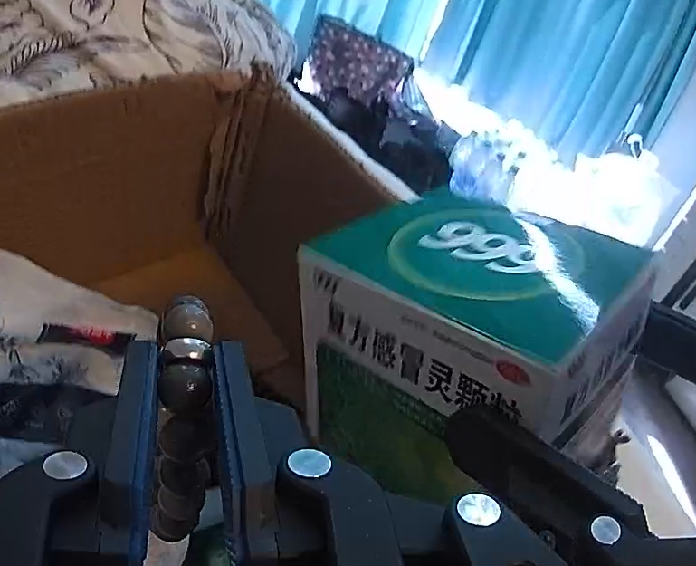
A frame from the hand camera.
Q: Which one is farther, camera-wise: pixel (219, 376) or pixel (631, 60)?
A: pixel (631, 60)
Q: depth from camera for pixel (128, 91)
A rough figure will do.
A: 0.25 m
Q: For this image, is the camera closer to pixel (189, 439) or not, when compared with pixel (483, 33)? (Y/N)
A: Y
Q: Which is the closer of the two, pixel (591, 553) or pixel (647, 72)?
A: pixel (591, 553)
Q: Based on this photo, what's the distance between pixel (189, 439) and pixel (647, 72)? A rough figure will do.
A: 2.04 m
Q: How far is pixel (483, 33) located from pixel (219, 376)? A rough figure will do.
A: 2.23 m
